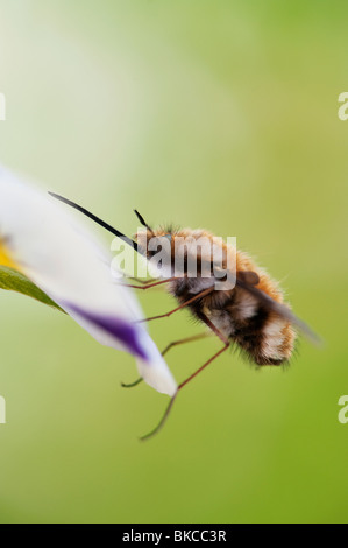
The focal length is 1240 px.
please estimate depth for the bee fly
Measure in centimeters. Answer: 7.5 cm.
